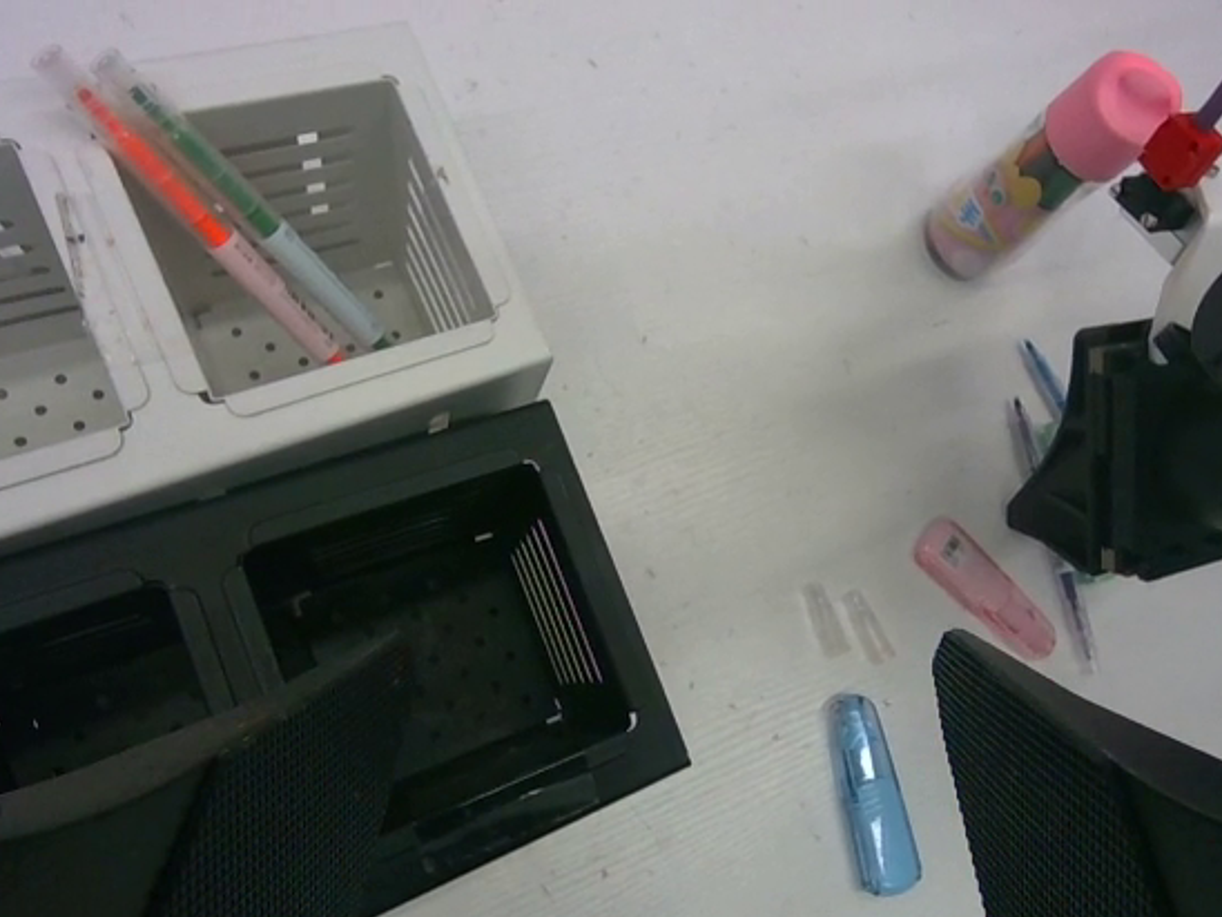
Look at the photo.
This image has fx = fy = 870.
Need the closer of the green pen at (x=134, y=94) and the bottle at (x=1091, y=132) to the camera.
The green pen
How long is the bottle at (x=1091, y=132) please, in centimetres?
About 12.7 cm
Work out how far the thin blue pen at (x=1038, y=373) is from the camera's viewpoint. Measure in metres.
About 0.460 m
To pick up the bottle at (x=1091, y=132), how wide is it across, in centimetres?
About 3.6 cm
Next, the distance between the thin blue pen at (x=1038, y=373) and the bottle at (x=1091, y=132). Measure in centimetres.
About 13.7 cm
